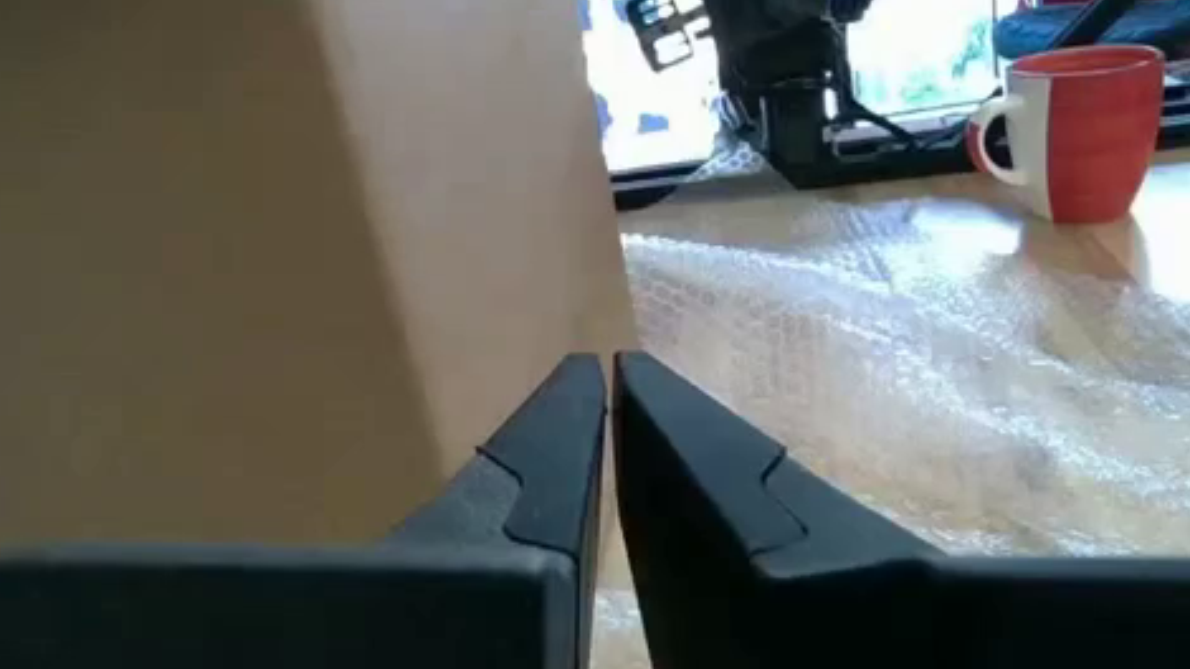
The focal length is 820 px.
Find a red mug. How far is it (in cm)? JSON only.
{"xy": [1079, 105], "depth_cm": 50.1}
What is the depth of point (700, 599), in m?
0.07
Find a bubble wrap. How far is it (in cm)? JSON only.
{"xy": [1046, 411], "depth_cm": 36.6}
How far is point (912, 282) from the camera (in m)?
0.51
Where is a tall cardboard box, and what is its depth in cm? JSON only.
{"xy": [168, 257], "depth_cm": 19.9}
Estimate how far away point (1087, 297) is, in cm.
44.7
